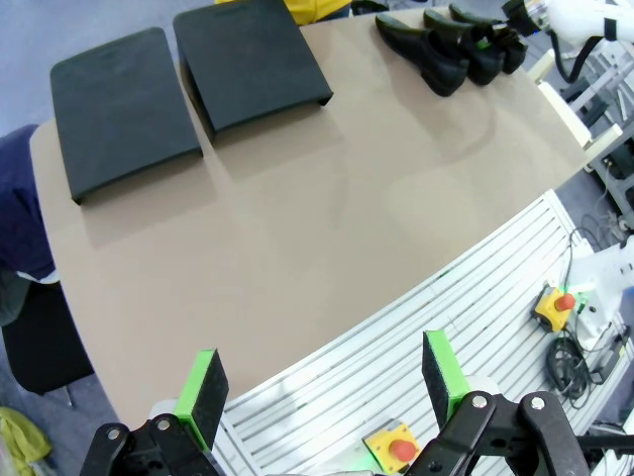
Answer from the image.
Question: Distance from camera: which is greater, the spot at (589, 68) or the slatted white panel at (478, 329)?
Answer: The spot at (589, 68).

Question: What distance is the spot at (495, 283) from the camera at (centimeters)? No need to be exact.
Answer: About 76 cm.

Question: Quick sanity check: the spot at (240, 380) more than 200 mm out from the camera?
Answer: Yes.

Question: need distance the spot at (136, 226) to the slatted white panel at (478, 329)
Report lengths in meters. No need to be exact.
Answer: About 0.69 m.

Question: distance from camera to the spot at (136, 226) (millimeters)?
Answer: About 522 mm.

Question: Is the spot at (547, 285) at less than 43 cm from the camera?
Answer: No.

